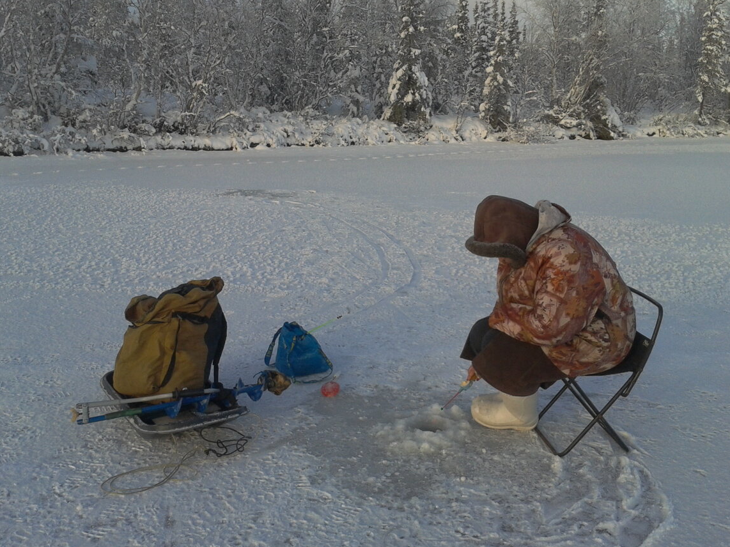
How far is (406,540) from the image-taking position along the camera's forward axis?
2.27m

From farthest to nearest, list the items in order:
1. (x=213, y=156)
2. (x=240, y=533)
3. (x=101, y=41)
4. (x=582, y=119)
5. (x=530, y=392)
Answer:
(x=582, y=119)
(x=101, y=41)
(x=213, y=156)
(x=530, y=392)
(x=240, y=533)

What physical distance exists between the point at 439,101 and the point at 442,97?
47 centimetres

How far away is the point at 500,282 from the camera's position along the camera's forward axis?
280 centimetres

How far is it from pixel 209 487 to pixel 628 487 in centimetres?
175

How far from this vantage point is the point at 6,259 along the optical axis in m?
5.88

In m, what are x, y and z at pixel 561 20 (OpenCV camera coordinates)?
(11.72, -15.07, 36.47)

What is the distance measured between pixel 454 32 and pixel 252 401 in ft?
130

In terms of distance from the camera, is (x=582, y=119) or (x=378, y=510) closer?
(x=378, y=510)

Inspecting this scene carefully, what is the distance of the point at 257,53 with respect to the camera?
27.3 meters

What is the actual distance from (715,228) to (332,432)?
21.9 feet

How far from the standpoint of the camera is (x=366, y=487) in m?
2.57

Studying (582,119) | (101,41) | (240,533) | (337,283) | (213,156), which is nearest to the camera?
(240,533)

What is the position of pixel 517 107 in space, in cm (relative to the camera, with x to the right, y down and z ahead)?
(784, -857, 3145)

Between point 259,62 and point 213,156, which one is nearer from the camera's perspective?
point 213,156

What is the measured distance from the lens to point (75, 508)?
242cm

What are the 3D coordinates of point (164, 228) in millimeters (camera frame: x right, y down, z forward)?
(-2388, -537, 7262)

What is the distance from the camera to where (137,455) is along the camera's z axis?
277 cm

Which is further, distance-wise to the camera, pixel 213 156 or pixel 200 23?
pixel 200 23

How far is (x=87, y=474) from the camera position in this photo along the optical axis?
2.64m

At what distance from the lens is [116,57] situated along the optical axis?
2439cm

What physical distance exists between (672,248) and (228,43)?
2197 cm

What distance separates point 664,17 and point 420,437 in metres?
51.4
